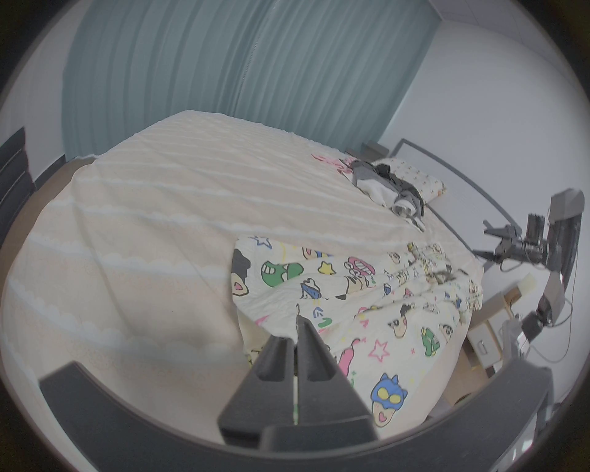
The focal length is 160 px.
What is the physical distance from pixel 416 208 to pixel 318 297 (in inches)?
23.66

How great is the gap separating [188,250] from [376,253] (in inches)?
12.05

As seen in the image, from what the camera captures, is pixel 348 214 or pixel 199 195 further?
pixel 348 214

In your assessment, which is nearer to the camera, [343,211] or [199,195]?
[199,195]

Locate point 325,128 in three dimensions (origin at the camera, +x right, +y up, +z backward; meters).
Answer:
(0.320, 1.091, -1.415)

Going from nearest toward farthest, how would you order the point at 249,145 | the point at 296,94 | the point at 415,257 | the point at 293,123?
the point at 415,257 < the point at 249,145 < the point at 296,94 < the point at 293,123

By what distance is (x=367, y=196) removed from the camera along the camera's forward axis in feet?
1.839

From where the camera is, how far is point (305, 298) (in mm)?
129

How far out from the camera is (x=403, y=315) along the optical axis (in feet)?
0.528

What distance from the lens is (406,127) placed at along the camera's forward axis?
132.8 cm

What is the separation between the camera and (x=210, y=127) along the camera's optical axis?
540 mm

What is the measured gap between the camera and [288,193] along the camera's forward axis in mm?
330

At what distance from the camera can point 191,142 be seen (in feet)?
1.213

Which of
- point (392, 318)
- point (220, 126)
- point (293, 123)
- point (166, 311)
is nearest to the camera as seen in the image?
point (166, 311)

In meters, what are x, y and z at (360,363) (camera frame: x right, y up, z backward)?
(0.060, -0.114, -0.112)

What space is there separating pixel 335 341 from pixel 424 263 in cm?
33.0

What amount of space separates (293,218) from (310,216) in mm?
40

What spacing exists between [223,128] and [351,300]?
2.430 feet

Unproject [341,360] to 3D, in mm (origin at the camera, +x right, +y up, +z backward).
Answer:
(41, -108, -112)

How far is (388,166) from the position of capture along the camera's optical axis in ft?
2.018

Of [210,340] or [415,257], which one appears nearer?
[210,340]

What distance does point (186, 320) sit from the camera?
0.349ft

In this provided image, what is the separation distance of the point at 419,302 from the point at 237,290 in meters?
0.244
